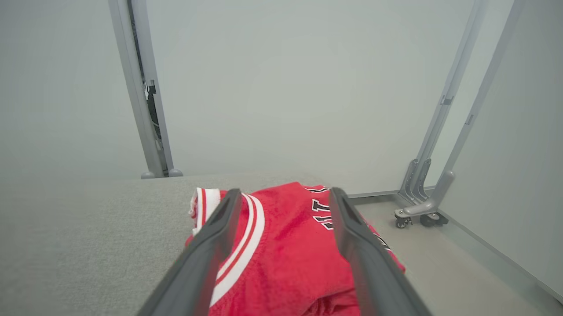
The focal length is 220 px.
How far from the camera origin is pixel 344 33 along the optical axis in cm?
61.4

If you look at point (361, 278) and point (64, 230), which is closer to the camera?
point (361, 278)

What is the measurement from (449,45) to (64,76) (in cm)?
111.6

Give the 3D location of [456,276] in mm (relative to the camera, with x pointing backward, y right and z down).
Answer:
(-685, 574, 329)

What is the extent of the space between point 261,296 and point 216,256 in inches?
4.13

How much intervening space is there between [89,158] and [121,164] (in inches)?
3.00

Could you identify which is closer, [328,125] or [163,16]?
[163,16]

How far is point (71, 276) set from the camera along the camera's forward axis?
0.201 meters

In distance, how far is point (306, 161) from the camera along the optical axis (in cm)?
78.3

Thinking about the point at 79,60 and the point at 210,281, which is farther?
the point at 79,60

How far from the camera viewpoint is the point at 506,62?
1.947 ft

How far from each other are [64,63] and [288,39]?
549mm

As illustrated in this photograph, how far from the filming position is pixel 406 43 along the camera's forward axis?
666mm

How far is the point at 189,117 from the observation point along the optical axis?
620 millimetres

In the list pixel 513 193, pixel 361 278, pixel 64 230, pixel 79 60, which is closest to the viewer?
pixel 361 278

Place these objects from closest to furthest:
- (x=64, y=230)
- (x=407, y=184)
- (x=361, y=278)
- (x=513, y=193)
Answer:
(x=361, y=278), (x=64, y=230), (x=513, y=193), (x=407, y=184)

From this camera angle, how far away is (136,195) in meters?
0.332

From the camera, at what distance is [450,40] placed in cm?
69.1

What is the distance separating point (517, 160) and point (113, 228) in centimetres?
95.5

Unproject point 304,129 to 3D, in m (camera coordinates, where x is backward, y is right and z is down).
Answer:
(-0.724, 0.080, -0.154)

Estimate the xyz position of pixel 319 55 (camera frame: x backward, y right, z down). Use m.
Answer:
(-0.627, 0.114, -0.352)

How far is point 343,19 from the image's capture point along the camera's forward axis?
0.597 meters

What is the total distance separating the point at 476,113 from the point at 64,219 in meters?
1.040
